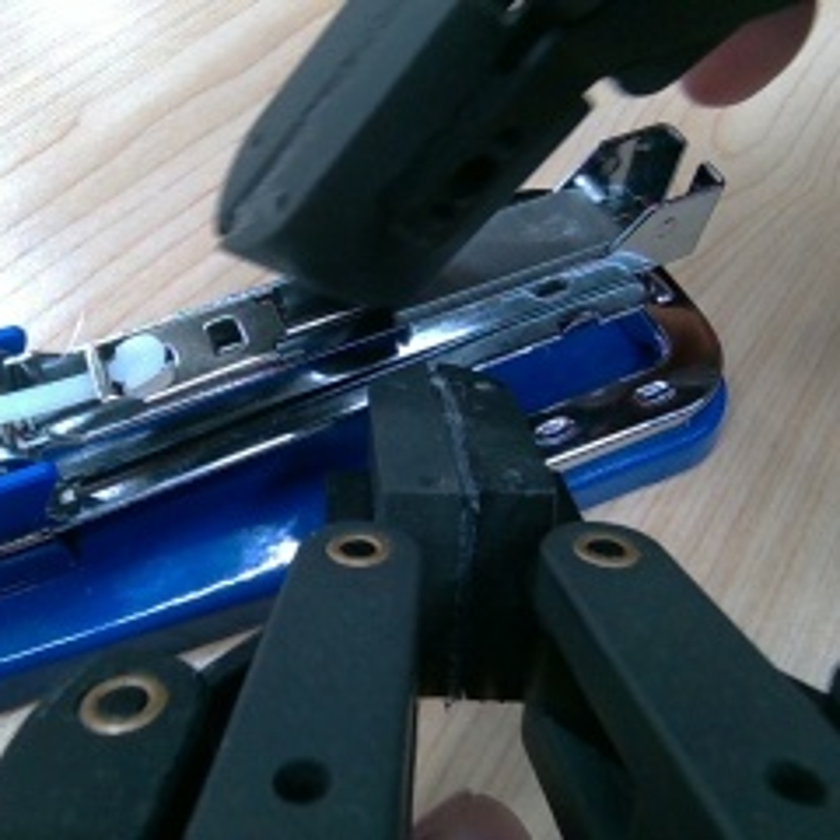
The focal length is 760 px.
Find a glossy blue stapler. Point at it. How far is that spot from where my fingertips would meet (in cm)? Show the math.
Where the fingertips would meet: at (425, 433), depth ~ 11.2 cm
Glossy blue stapler: at (64, 498), depth ~ 9.8 cm
Ahead = object depth - fingertip depth = 9.8 - 11.2 = -1.4 cm
Right of the fingertips ~ -4.8 cm
Down from the fingertips ~ 0.8 cm
Total distance = sqrt(ahead**2 + right**2 + down**2) = sqrt((-1.4)**2 + (-4.8)**2 + 0.8**2) = 5.1 cm
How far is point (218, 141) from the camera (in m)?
0.176
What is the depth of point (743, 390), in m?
0.136
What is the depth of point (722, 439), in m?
0.130
